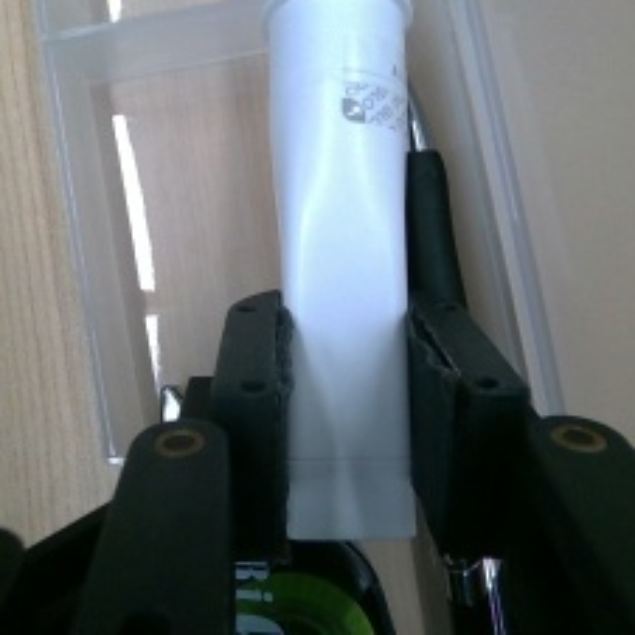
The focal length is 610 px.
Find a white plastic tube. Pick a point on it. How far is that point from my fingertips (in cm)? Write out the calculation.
Where the fingertips would meet: pixel (336, 344), depth ≈ 11.2 cm
White plastic tube: pixel (335, 12), depth ≈ 8.2 cm
Ahead = object depth − fingertip depth = 8.2 − 11.2 = -3.0 cm
Right of the fingertips ≈ -0.2 cm
Down from the fingertips ≈ -4.7 cm
Straight-line distance = √(ahead² + right² + down²) = √((-3.0)² + (-0.2)² + (-4.7)²) = 5.6 cm
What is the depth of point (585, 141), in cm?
12.2
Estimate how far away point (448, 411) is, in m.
0.070
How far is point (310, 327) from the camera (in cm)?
8.0
